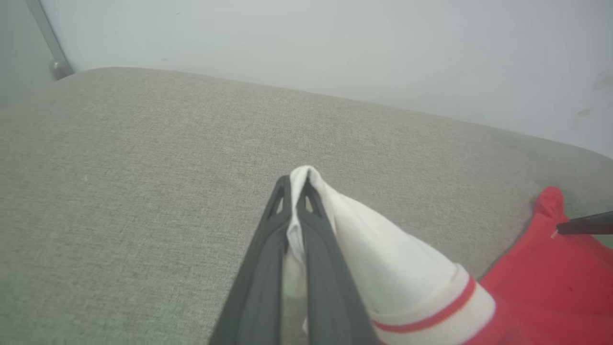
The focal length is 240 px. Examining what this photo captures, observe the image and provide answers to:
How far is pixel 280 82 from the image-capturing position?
0.60m

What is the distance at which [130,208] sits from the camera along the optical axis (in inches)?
7.34

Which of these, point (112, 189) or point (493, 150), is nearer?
point (112, 189)

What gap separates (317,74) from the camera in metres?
0.58

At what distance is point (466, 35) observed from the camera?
50.0 centimetres

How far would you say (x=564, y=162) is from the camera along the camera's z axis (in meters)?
0.36

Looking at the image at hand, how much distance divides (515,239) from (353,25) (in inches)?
18.85

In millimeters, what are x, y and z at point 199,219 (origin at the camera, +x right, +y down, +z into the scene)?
(-85, 45, 189)

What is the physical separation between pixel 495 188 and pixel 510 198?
0.02 m

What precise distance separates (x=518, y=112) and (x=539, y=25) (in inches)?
8.68

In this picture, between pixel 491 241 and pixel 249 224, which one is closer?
pixel 249 224

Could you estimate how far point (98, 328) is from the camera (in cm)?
13.1

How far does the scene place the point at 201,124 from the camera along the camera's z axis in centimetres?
27.9

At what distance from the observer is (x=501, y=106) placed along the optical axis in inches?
23.68

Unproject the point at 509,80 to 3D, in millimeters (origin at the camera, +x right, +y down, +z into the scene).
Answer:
(501, -206, 555)

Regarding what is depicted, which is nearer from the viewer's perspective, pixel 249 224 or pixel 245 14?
pixel 249 224

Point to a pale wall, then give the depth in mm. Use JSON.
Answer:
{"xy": [335, 48], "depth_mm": 537}

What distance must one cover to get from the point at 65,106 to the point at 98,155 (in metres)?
0.13
